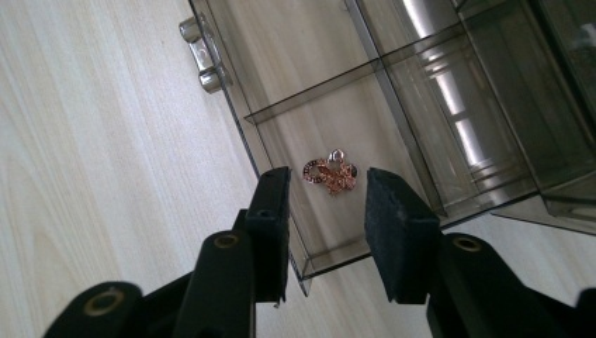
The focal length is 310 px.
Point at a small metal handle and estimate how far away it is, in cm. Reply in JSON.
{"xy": [198, 55], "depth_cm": 15.6}
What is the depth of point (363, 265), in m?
0.149
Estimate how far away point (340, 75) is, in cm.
14.9
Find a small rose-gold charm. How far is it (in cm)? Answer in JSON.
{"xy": [332, 173], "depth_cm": 14.8}
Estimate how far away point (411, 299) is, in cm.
7.2
